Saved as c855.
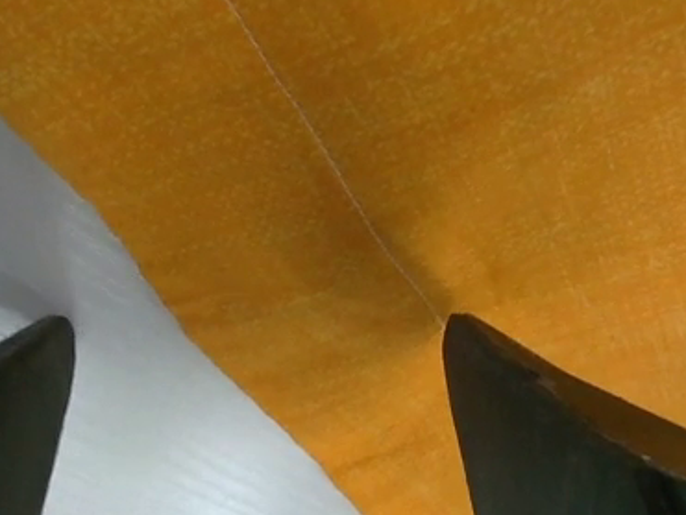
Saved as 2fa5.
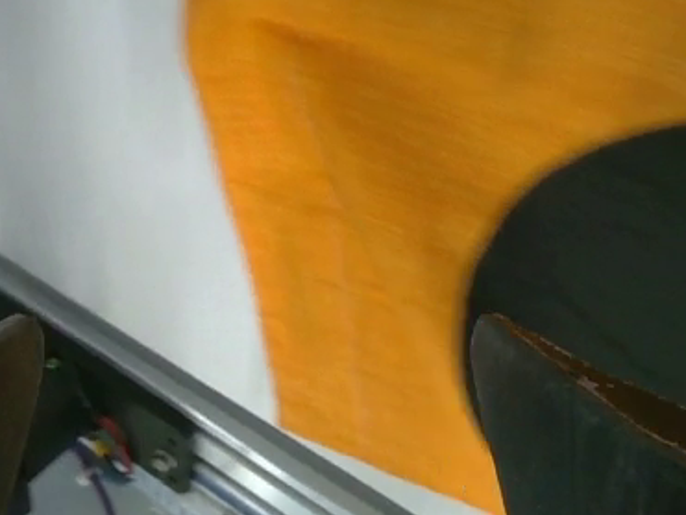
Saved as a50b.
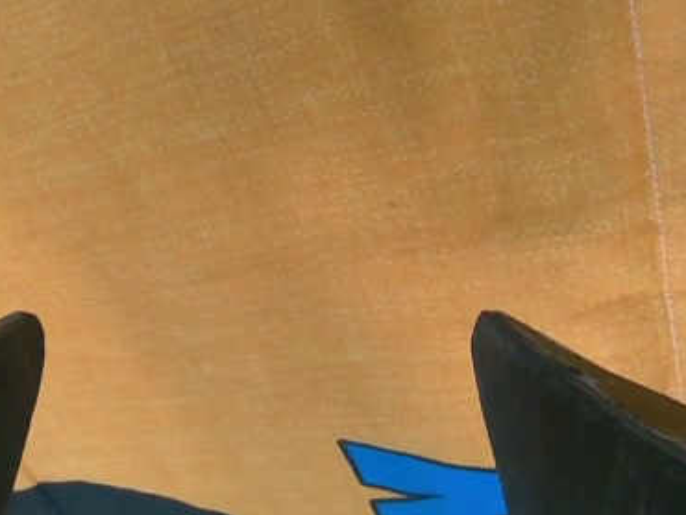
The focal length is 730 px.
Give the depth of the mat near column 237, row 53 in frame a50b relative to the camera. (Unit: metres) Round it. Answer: 0.16
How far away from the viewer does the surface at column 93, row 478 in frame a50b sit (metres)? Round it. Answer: 0.28
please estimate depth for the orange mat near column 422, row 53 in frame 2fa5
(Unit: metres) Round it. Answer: 0.20
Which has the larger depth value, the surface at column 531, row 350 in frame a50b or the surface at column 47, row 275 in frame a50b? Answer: surface at column 47, row 275 in frame a50b
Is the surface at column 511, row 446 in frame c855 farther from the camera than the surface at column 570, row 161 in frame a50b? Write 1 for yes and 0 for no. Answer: 0
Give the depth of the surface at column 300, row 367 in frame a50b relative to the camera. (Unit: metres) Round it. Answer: 0.22
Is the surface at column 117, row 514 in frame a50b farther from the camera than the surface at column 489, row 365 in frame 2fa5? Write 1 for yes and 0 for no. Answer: 1
